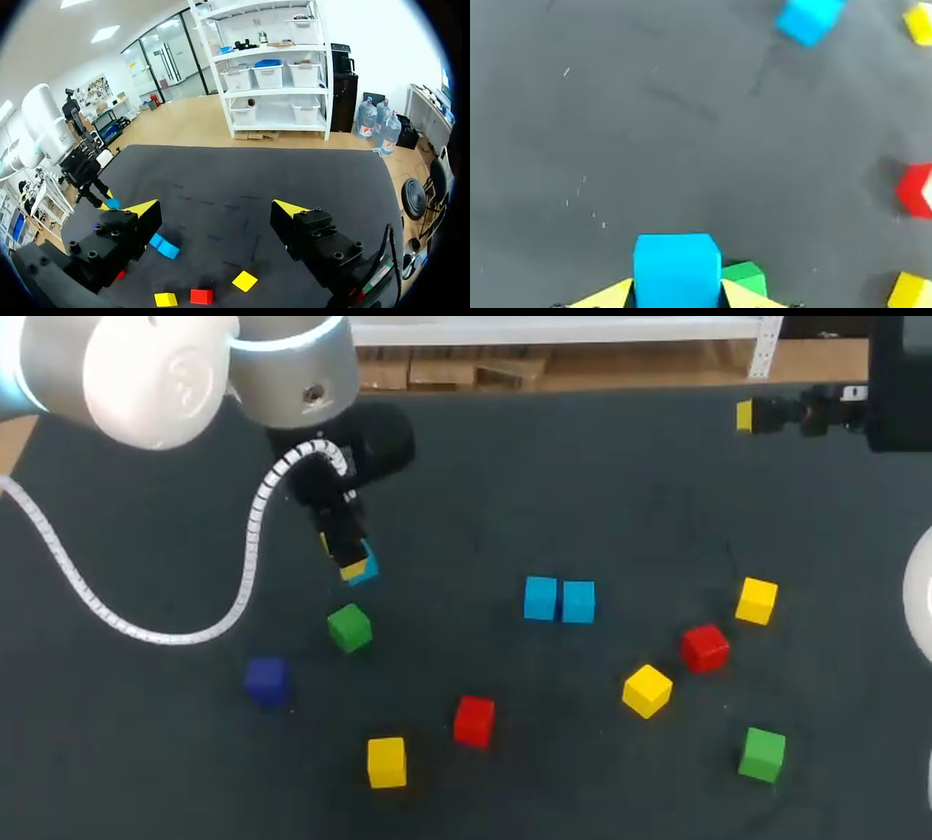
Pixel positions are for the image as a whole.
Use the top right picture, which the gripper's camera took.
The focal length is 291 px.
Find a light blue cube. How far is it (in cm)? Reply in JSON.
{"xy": [677, 281], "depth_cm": 9.9}
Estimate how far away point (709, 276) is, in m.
0.099
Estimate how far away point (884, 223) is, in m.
0.172
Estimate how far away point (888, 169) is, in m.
0.174
